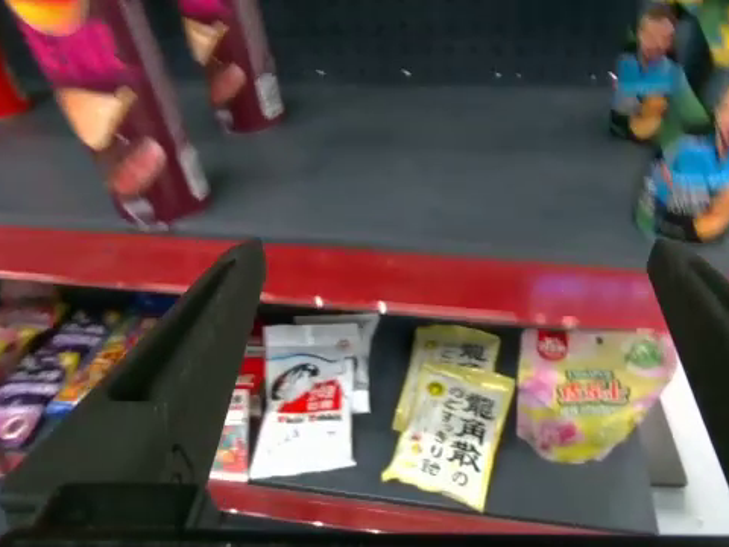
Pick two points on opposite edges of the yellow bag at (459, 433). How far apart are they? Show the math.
Physical size ≈ 12.0 cm
Opposite edges: (411, 418), (497, 445)
Size in pixels = sqrt((497 - 411)^2 + (445 - 418)^2) = 90 px
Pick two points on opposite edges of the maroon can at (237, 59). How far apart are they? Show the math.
Physical size ≈ 6.3 cm
Opposite edges: (203, 69), (269, 51)
Size in pixels = sqrt((269 - 203)^2 + (69 - 51)^2) = 68 px
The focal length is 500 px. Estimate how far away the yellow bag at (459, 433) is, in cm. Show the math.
Depth = focal length * physical size / size in pixels = 500 * 12.0 / 90 = 66.7 cm
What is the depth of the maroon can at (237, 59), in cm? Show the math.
Depth = focal length * physical size / size in pixels = 500 * 6.3 / 68 = 46.3 cm
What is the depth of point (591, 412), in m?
0.605
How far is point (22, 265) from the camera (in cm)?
38.4
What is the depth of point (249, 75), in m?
0.461
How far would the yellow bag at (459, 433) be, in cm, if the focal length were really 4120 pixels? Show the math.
Depth = focal length * physical size / size in pixels = 4120 * 12.0 / 90 = 549.3 cm
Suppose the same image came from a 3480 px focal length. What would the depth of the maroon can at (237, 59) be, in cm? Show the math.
Depth = focal length * physical size / size in pixels = 3480 * 6.3 / 68 = 322.4 cm
